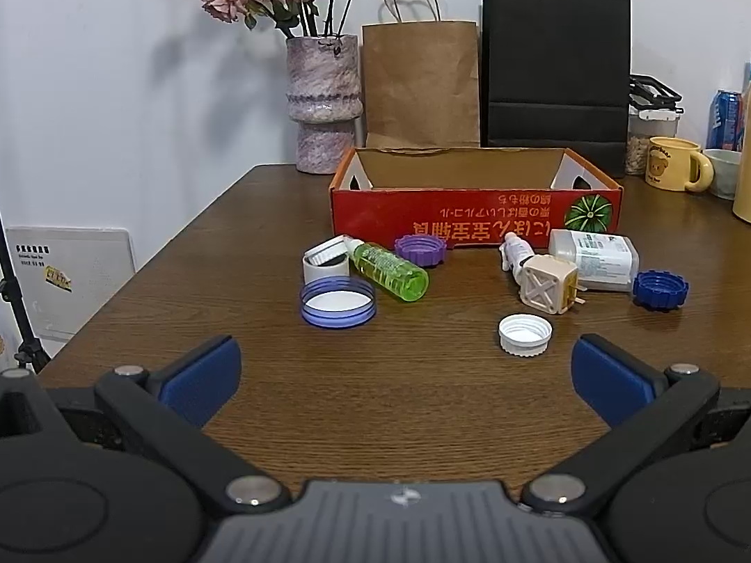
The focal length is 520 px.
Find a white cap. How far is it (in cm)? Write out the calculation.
Location: (525, 333)
Endpoints: (498, 336), (552, 336)
Apparent size = 552 - 498 = 54 px
Actual size: about 4.2 cm
Depth = focal length * actual size / apparent size = 520 * 4.2 / 54 = 40.4 cm
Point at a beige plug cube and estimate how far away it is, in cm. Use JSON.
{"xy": [548, 282], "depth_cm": 43.0}
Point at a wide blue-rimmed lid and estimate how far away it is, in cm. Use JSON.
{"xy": [339, 300], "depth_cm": 44.3}
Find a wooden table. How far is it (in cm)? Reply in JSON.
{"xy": [412, 399], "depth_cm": 33.3}
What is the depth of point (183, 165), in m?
1.019
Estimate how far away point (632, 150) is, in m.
0.878
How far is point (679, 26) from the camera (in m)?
0.900
